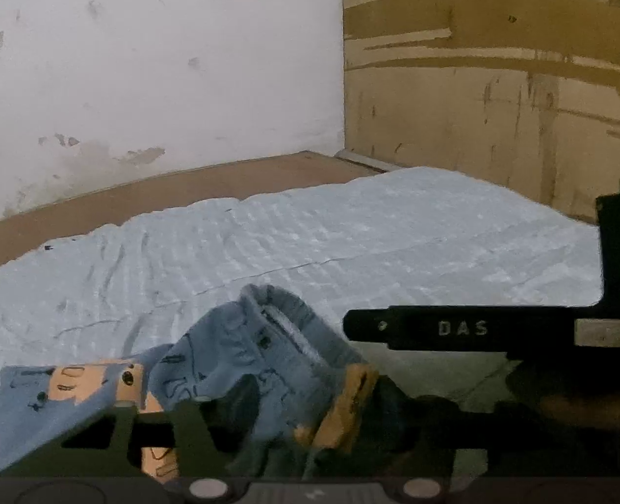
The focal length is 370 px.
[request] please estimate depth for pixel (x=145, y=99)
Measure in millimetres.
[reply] 1129mm
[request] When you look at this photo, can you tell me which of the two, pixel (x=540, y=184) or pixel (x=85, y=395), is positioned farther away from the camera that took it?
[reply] Pixel (x=540, y=184)
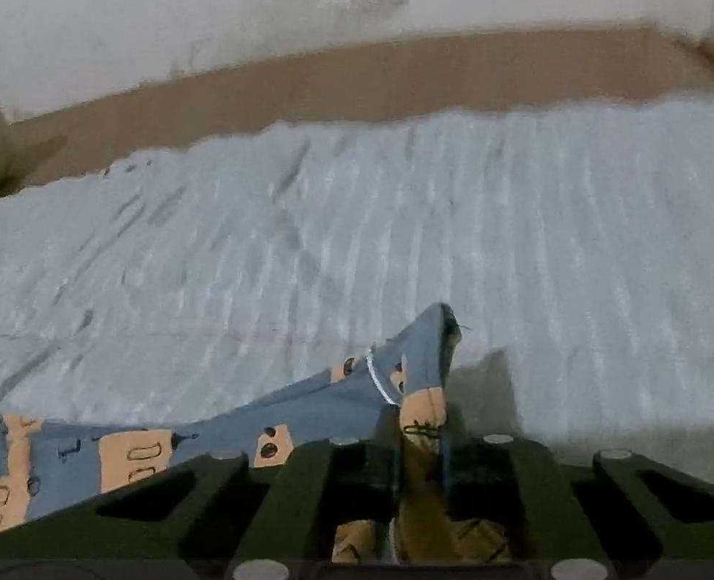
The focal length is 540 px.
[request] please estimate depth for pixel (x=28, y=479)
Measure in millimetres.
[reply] 205mm
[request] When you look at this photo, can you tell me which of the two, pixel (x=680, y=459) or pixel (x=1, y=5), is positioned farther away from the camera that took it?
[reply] Pixel (x=1, y=5)
